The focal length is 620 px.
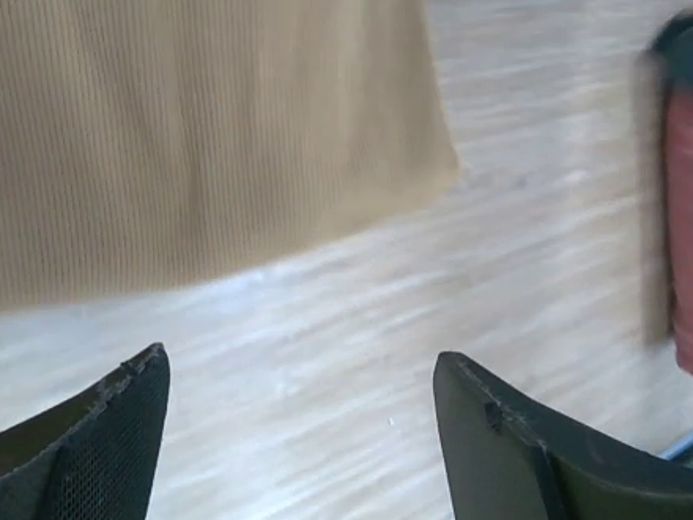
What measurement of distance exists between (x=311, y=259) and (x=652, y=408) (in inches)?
12.71

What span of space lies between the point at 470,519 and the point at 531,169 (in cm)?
19.9

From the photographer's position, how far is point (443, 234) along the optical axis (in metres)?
0.266

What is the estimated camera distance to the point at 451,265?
275 mm

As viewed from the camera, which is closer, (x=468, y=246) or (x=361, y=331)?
(x=361, y=331)

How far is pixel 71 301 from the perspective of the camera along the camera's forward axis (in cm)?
16.9

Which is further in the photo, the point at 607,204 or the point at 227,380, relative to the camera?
the point at 607,204

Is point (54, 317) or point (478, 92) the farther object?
point (478, 92)

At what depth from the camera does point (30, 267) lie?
163 millimetres

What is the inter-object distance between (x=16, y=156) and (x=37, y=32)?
33mm

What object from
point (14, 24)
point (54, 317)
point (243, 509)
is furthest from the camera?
point (243, 509)

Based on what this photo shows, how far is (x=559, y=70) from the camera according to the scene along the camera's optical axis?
275mm

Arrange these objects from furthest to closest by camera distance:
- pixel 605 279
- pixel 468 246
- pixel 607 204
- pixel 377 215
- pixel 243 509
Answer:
pixel 605 279 → pixel 607 204 → pixel 468 246 → pixel 243 509 → pixel 377 215

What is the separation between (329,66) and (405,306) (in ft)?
0.368

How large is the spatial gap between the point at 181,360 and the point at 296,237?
6.1 cm

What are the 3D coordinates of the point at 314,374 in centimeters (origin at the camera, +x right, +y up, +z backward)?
(-1.3, -4.6, -25.0)

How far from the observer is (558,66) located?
0.900ft

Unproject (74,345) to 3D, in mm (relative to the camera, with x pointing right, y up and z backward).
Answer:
(-86, -27, -190)

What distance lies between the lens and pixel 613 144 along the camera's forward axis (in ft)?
1.029

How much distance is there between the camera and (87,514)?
90mm

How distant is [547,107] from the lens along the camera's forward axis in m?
0.278

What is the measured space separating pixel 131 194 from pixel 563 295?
0.788ft

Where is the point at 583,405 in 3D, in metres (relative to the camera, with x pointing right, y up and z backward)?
(0.144, -0.089, -0.380)
